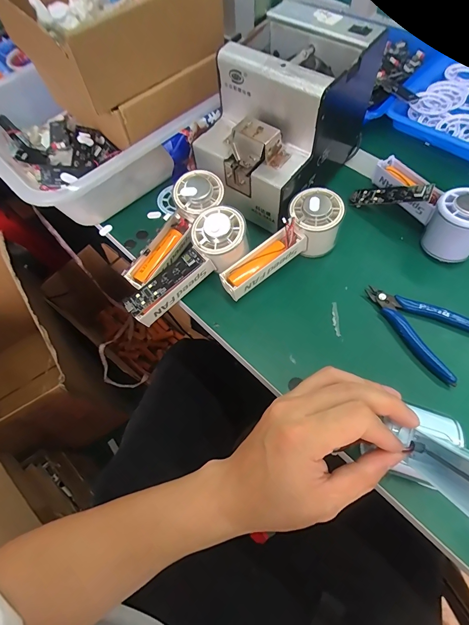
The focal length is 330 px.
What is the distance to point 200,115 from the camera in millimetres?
377

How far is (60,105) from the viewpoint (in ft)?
1.56

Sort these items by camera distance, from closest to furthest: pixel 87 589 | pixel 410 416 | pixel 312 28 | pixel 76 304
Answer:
1. pixel 410 416
2. pixel 87 589
3. pixel 312 28
4. pixel 76 304

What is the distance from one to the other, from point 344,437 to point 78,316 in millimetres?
1068

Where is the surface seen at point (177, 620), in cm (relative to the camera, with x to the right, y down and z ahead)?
(-5.7, 30.8, 32.5)

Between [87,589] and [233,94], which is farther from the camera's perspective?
[233,94]

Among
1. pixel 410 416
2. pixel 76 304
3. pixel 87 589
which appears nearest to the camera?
pixel 410 416

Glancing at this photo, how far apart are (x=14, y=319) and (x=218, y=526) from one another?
1.11 m

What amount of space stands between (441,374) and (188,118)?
15.04 inches

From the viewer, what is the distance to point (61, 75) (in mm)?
441

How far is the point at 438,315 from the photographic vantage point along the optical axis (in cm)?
33.5

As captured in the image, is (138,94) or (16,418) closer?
(138,94)

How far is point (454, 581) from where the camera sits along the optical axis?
535mm

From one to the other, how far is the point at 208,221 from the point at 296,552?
375 millimetres

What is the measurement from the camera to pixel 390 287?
0.36 m

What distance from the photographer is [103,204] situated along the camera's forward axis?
15.41 inches

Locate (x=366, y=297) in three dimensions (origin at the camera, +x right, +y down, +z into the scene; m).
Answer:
(0.143, -0.016, 0.355)

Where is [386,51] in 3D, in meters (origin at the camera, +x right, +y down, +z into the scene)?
(0.245, -0.420, 0.524)

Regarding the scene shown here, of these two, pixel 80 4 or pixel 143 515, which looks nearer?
pixel 143 515

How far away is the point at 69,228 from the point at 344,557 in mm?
948

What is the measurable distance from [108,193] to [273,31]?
0.836 feet

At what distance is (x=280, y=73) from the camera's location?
0.30 metres

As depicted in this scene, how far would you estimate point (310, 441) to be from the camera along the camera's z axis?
208mm
